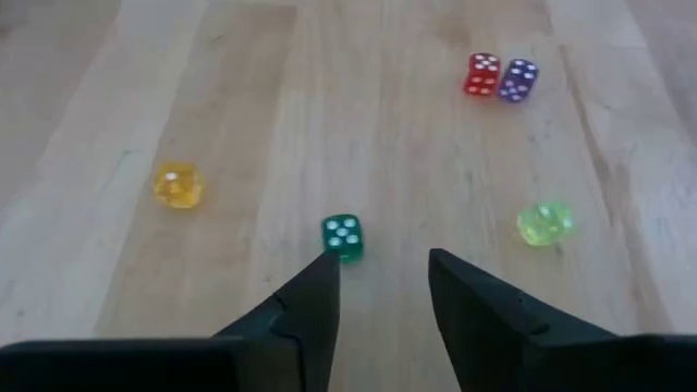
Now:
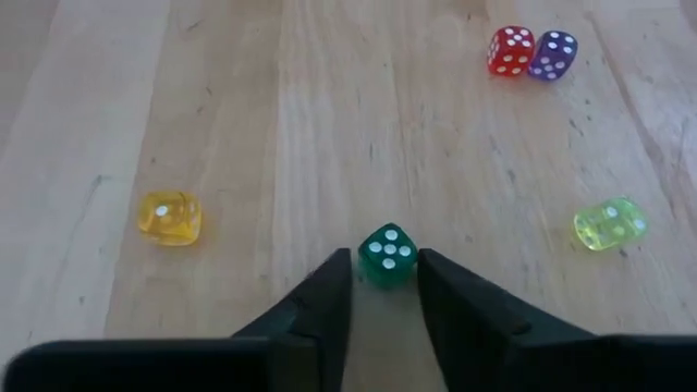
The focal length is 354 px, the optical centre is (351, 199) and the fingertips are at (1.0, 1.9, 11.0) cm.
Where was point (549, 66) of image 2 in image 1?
[513, 89]
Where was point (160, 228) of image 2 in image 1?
[169, 191]
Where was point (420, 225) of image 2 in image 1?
[383, 213]
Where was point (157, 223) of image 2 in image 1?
[167, 188]
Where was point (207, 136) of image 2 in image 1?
[217, 126]
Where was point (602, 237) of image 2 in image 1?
[540, 235]
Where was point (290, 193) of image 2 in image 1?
[279, 177]
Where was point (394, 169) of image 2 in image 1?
[370, 165]
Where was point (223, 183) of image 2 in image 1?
[224, 163]
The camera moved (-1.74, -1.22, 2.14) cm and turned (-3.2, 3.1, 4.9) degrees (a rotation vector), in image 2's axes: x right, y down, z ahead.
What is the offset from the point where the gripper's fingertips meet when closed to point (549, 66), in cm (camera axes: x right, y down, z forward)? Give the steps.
Same point in image 1: (513, 89)
Lens distortion: small
With the camera's turn undone = (513, 89) rotated by (3.2, -3.1, -4.9) degrees = (483, 57)
Shift in x = 483 − 549 = -66 px
Pixels from centre = 483 − 351 = 132 px
Depth = (focal length × move right − pixels from centre × move ahead) ÷ shift = (354 × (-1.74) − 132 × 2.14) ÷ (-66) = (-615.96 − 282.48) ÷ (-66) = -898.44 ÷ (-66) = 13.6 cm
Right of the camera = (x − centre x) × depth ÷ focal length = (549 − 351) × 13.6 ÷ 354 = 7.6 cm
Down from the camera = (y − centre y) × depth ÷ focal length = (66 − 199) × 13.6 ÷ 354 = -5.1 cm
From the fingertips = (right, down, depth) − fingertips = (7.6, -5.1, 13.6) − (1.0, 1.9, 11.0) = (6.6, -7.0, 2.6) cm
Between the fingers? no
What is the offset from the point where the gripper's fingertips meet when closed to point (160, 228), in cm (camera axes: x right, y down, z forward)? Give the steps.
Same point in image 1: (169, 191)
Lens distortion: small
With the camera's turn undone = (169, 191) rotated by (3.2, -3.1, -4.9) degrees = (143, 188)
Shift in y = 188 − 228 = -40 px
Pixels from centre = 188 − 199 = -11 px
Depth = (focal length × move down − pixels from centre × move ahead) ÷ shift = (354 × (-1.22) − (-11) × 2.14) ÷ (-40) = (-431.88 − (-23.54)) ÷ (-40) = -408.34 ÷ (-40) = 10.2 cm
Right of the camera = (x − centre x) × depth ÷ focal length = (160 − 351) × 10.2 ÷ 354 = -5.5 cm
Down from the camera = (y − centre y) × depth ÷ focal length = (228 − 199) × 10.2 ÷ 354 = 0.8 cm
From the fingertips = (right, down, depth) − fingertips = (-5.5, 0.8, 10.2) − (1.0, 1.9, 11.0) = (-6.5, -1.1, -0.8) cm
Between the fingers? no
